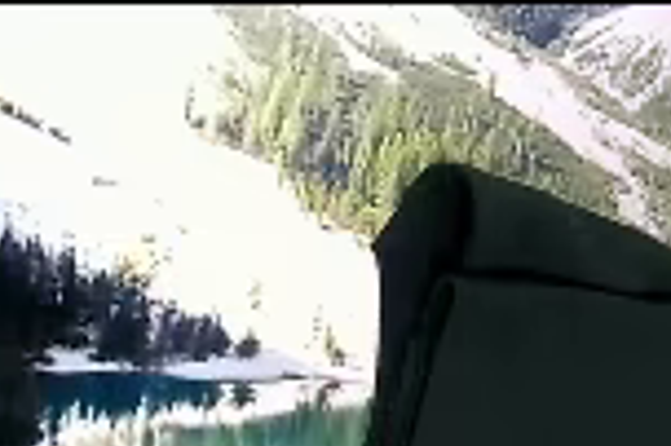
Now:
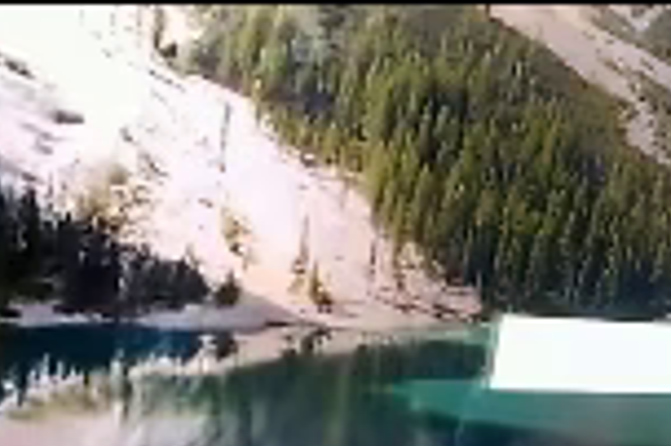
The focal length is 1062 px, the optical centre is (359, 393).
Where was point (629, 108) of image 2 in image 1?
[622, 183]
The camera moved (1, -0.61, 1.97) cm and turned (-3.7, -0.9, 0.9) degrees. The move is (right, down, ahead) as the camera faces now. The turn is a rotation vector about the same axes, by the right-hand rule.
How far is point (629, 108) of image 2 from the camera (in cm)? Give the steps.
In image 1: (622, 183)
Lens distortion: small
Corrected for the turn = (622, 183) rotated by (3.7, 0.9, -0.9) degrees = (640, 105)
Disparity in x = 640 − 629 = 11 px
Pixels from centre = 640 − 359 = 281 px
Depth = (focal length × move right − pixels from centre × move ahead) ÷ disparity = (1062 × 1 − 281 × 1.97) ÷ 11 = (1062 − 553.57) ÷ 11 = 508.43 ÷ 11 = 46.2 cm
